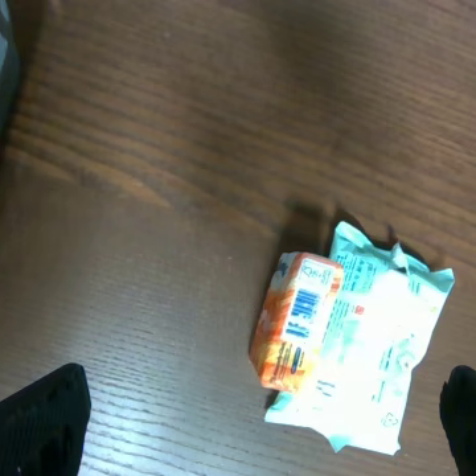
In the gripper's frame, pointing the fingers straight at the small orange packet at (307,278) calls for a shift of 0.025 m to the right and 0.049 m down.
